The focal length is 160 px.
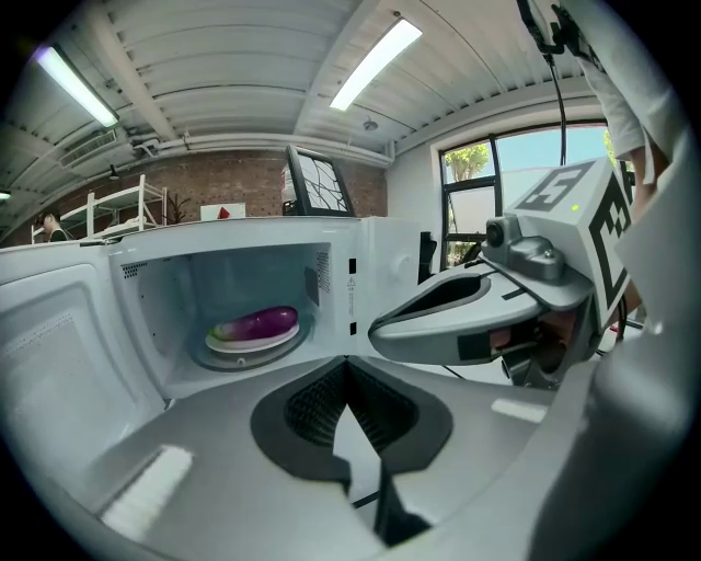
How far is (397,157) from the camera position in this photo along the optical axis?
2.716 meters

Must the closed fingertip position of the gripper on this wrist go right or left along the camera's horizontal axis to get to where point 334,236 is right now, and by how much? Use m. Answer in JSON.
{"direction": "left", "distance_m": 0.028}

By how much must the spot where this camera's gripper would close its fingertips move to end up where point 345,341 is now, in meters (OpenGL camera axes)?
(-0.014, -0.049, -0.151)

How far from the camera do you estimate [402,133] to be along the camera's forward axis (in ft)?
7.270

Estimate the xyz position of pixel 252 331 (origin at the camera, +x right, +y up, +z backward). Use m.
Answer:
(-0.167, -0.091, -0.254)

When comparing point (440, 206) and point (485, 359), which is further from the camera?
point (440, 206)

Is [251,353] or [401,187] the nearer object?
[251,353]

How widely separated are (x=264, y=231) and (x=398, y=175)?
3.454m

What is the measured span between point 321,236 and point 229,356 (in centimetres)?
24.7

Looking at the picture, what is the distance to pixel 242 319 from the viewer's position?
258 mm

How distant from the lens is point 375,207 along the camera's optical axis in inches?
125.85

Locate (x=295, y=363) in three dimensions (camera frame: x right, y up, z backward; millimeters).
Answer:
(-83, -129, -230)

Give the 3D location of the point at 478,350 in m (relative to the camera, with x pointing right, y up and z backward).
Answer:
(0.067, -0.037, -0.070)

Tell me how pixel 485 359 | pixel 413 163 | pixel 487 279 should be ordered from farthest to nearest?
pixel 413 163
pixel 487 279
pixel 485 359

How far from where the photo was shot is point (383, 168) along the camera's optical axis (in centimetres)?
305.5

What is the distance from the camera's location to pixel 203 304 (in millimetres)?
332

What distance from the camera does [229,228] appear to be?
154mm

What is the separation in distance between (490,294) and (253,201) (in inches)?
108.59

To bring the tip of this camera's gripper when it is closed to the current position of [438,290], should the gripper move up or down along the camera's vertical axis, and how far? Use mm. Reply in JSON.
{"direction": "up", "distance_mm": 44}

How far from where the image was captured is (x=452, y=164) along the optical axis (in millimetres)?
2036

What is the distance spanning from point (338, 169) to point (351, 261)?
0.738ft

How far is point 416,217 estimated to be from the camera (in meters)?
2.709

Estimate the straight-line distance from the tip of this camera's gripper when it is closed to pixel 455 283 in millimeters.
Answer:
91

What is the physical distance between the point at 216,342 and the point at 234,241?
201 mm

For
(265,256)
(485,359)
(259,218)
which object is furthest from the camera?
(265,256)

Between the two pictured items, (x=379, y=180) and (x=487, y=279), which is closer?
(x=487, y=279)

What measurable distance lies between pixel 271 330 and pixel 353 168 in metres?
3.359
